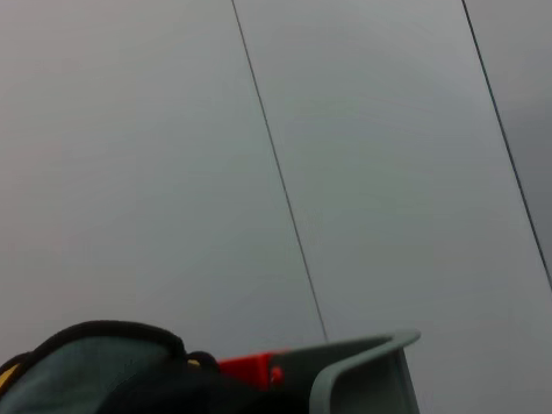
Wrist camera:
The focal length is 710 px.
How far into the scene is the point at [293, 366], counting from the camera?

Approx. 35.4 cm.

Tell me the distance from the viewpoint to the point at [163, 266].

Approx. 51.3 cm.

Note to self: check how much farther the point at [411, 305] is from the camera than the point at [1, 147].

Approx. 22.9 cm.

